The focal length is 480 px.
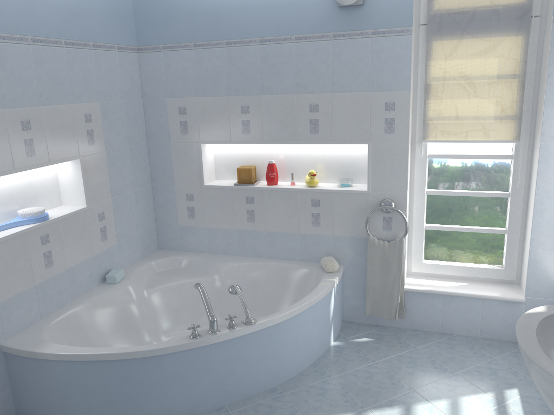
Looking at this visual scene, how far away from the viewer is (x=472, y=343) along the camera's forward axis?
3.22 m

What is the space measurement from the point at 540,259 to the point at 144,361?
2463 mm

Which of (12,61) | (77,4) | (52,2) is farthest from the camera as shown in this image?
(77,4)

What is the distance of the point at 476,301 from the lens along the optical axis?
3.24m

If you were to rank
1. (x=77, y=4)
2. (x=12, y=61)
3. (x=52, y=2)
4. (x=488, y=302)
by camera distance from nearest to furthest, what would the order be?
(x=12, y=61) < (x=52, y=2) < (x=77, y=4) < (x=488, y=302)

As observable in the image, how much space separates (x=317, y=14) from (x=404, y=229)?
5.04ft

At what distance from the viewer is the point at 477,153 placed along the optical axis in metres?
3.19

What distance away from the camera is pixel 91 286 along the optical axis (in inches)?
127

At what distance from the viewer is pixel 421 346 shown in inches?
127

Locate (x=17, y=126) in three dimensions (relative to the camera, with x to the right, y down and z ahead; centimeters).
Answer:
(-141, -44, 260)

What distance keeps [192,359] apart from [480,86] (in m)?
2.41

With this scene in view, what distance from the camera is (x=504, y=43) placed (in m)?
2.95

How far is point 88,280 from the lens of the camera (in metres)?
3.20

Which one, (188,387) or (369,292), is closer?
(188,387)

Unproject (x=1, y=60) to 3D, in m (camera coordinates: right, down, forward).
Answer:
(-1.43, -0.76, 2.49)

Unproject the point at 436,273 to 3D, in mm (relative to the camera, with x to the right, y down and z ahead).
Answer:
(1151, 479, 3467)

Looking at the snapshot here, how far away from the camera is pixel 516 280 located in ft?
10.9

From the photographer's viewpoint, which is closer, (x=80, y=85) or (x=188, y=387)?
(x=188, y=387)

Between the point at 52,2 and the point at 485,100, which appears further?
the point at 485,100

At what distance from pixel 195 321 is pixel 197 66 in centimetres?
185

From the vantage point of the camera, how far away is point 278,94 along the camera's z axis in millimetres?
3319

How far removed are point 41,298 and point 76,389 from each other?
2.04 feet

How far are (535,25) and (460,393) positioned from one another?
2.22 metres
